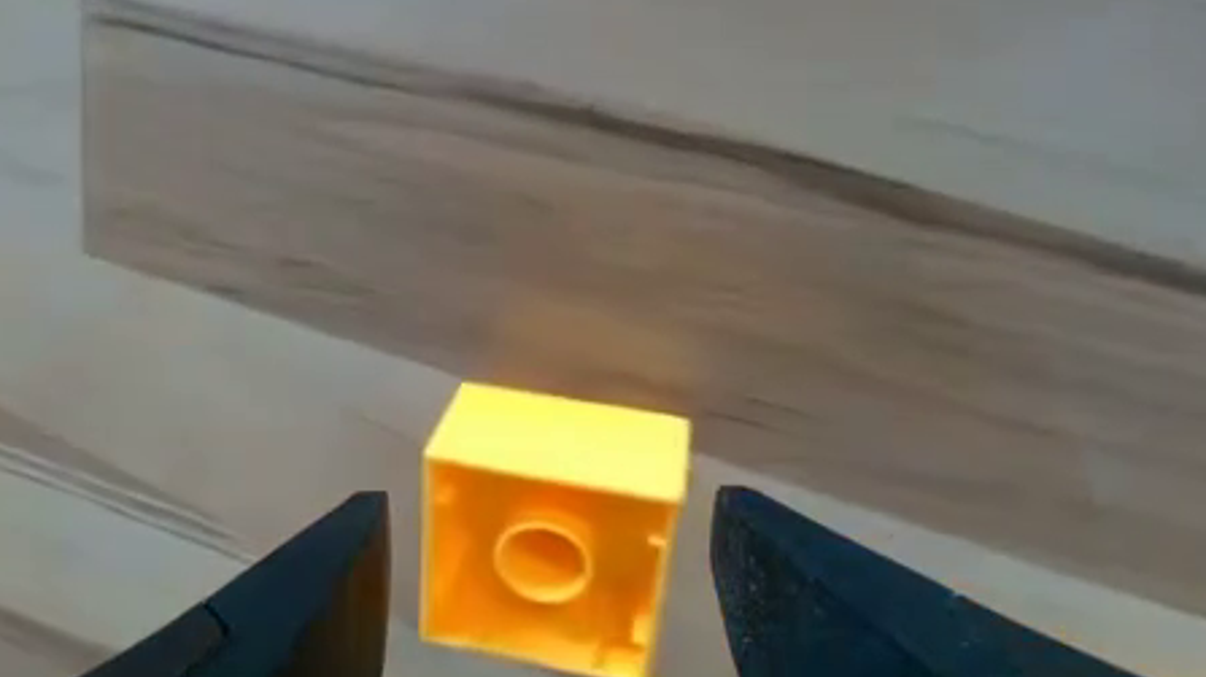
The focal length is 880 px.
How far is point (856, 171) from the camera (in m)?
0.106
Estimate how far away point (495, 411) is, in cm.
12.2
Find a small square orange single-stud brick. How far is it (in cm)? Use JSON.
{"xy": [554, 470], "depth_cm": 10.9}
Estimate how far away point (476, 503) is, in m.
0.112
